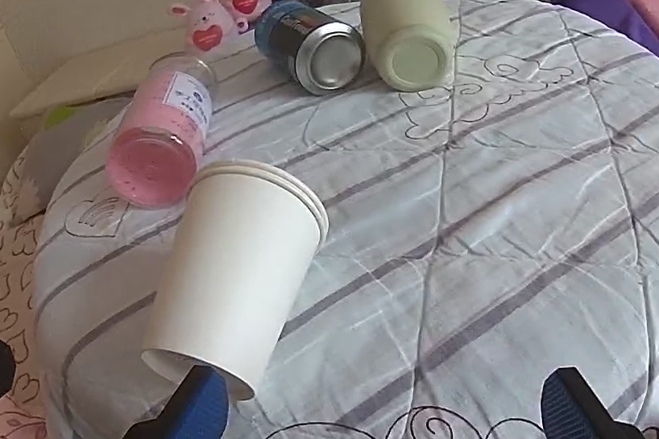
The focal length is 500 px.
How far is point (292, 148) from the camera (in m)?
0.350
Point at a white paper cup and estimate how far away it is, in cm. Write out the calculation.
Position in the image: (250, 233)
Edges: (169, 255), (295, 299)
Size in pixels = √((295 - 169)² + (299 - 255)²) = 133 px
Real size ≈ 6.0 cm
Distance = focal length × real size / size in pixels = 500 × 6.0 / 133 = 22.6 cm
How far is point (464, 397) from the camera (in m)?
0.196
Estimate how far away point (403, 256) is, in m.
0.256
